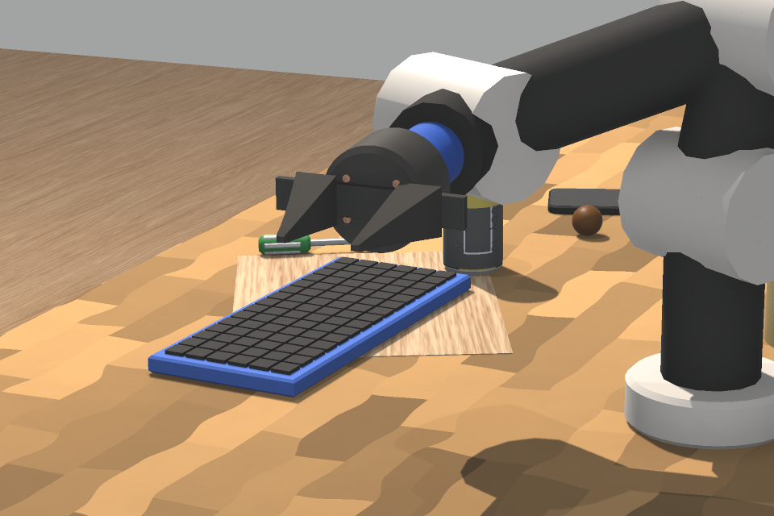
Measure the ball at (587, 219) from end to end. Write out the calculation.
Physical size ≈ 2.8 cm
Edges: (576, 231), (597, 210)
Size in the image = √((597 − 576)² + (231 − 210)²) = 30 px
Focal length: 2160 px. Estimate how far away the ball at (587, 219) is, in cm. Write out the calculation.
Depth = focal length × physical size ÷ size in the image = 2160 × 2.8 ÷ 30 = 201.6 cm
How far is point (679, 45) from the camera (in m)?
1.47
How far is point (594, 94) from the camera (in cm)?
148.0
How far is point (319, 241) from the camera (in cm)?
196.9
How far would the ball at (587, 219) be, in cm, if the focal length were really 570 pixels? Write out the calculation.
Depth = focal length × physical size ÷ size in the image = 570 × 2.8 ÷ 30 = 53.2 cm
